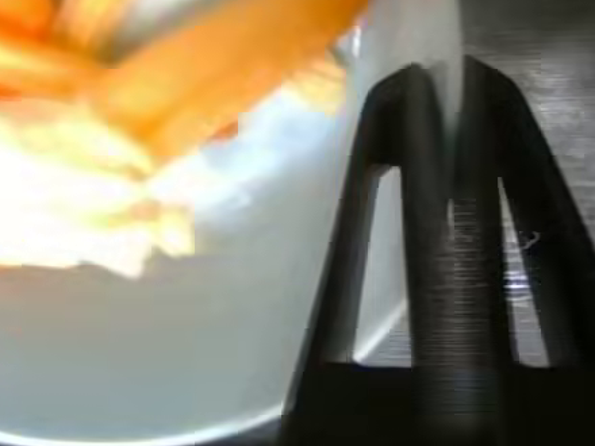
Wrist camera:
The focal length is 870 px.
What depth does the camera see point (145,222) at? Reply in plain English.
Point (145,222) lies at roughly 16.2 cm from the camera.

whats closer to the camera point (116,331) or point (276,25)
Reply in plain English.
Comparing point (116,331) and point (276,25), the smaller distance from the camera belongs to point (276,25).

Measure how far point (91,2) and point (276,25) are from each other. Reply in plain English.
The actual distance between point (91,2) and point (276,25) is close to 3.4 cm.

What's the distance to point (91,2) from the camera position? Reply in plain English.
The estimated depth of point (91,2) from the camera is 15.0 cm.

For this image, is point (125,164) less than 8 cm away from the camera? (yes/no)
no

